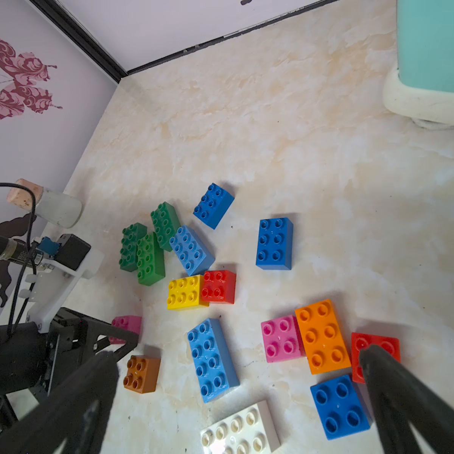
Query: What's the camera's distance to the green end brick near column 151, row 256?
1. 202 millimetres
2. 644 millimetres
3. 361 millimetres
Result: 3
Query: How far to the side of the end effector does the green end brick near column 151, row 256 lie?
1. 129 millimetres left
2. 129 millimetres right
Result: 1
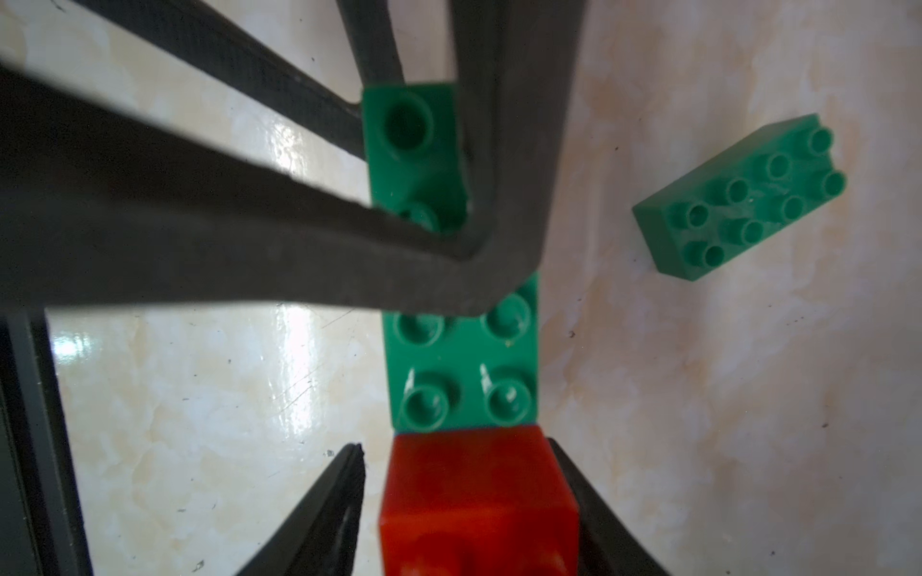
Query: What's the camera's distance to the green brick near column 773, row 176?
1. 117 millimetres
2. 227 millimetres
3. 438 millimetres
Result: 1
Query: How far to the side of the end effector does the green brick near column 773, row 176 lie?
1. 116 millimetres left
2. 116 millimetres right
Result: 2
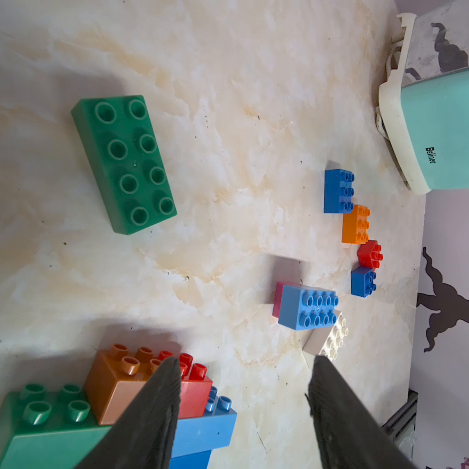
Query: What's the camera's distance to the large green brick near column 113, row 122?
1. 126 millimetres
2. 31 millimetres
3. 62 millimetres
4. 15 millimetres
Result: 1
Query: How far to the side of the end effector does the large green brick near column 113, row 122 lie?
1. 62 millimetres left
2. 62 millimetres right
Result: 1
